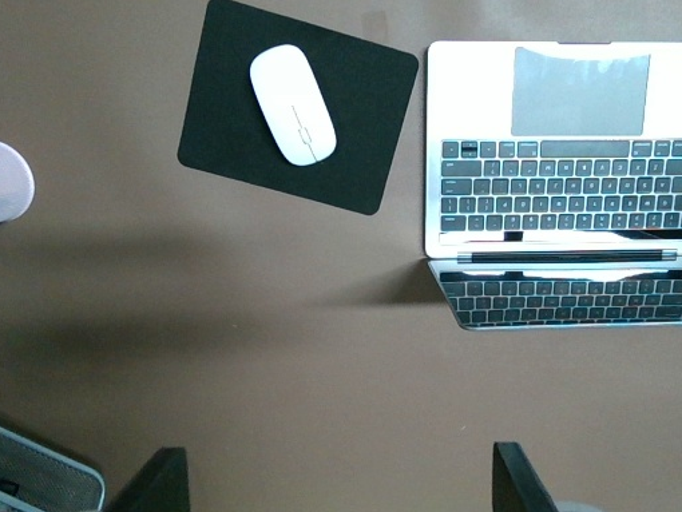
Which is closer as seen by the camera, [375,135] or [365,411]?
[375,135]

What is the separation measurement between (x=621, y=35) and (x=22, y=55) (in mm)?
572

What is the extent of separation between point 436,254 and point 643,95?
258 mm

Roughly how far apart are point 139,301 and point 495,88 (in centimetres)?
42.0

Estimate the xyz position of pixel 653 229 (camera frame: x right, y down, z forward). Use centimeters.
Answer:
(32.7, -2.8, 51.9)

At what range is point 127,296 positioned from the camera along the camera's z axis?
0.553 metres

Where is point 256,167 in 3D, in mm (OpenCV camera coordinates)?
(-83, -87, 521)

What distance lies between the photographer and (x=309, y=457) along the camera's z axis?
587 mm

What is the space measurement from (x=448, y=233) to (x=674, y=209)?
0.781 ft

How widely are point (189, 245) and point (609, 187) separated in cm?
43.3

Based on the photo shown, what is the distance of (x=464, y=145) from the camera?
1.657ft

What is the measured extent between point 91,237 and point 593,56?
1.735 ft

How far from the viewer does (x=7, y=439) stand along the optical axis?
1.814ft

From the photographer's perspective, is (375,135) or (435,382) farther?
(435,382)

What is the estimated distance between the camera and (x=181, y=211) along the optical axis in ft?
1.750

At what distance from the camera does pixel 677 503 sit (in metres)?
0.589

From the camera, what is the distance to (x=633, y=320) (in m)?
0.336

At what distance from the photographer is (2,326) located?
22.19 inches

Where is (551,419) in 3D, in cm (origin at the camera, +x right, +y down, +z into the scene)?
(24.0, 18.6, 57.1)

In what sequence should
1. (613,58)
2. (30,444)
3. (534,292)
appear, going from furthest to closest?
(30,444) → (613,58) → (534,292)

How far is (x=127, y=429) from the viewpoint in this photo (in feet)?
1.920

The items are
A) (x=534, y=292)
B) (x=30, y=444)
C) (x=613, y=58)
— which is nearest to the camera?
(x=534, y=292)
